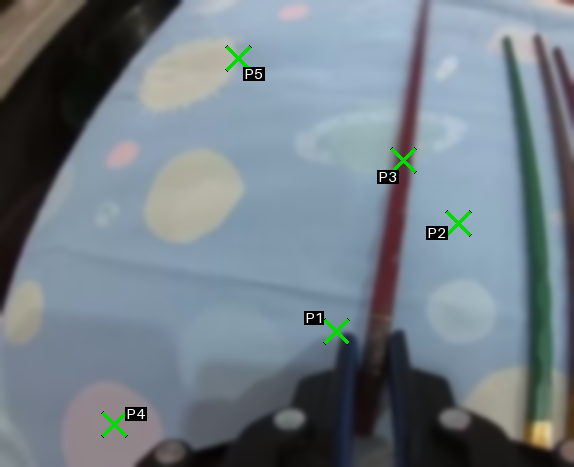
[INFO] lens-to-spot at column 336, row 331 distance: 128 millimetres
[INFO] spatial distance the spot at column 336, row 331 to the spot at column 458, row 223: 61 millimetres
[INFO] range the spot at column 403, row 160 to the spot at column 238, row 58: 119 millimetres
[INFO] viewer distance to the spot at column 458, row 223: 136 millimetres
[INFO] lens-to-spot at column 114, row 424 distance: 129 millimetres
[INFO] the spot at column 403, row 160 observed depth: 154 millimetres
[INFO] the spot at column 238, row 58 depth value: 210 millimetres
